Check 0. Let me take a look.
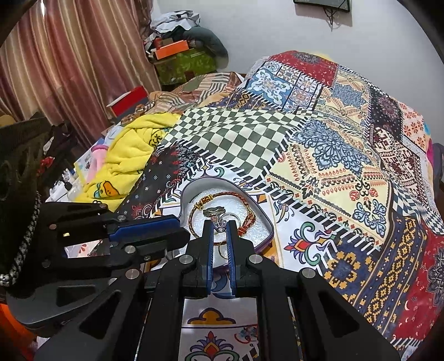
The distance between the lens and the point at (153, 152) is 32.0cm.
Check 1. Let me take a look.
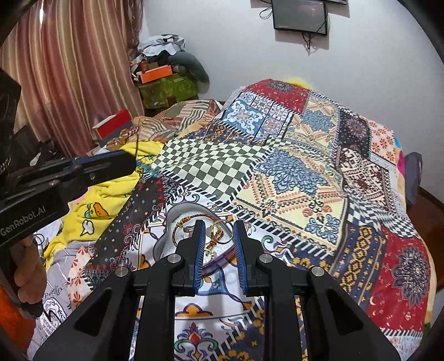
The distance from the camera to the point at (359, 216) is 20.2cm.
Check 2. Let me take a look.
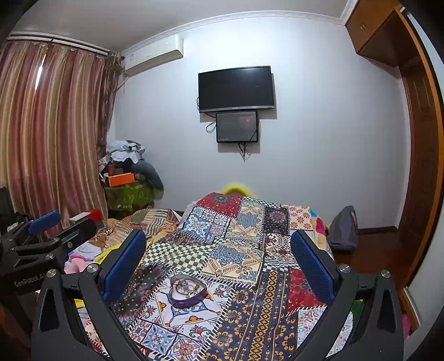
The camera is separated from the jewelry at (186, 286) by 38.5cm.
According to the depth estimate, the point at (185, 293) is 36.5cm from the camera.
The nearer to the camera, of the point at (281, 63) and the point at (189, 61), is the point at (281, 63).
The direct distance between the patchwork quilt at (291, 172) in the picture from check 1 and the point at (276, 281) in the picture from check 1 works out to 23.0cm.
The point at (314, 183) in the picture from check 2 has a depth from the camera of 145.4cm.
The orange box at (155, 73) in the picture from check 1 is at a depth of 117.3cm.
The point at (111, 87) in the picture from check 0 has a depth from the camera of 123.0cm.
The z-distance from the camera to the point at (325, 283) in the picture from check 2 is 6.5cm.
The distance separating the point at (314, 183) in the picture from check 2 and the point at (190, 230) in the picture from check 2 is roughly 127.9cm.
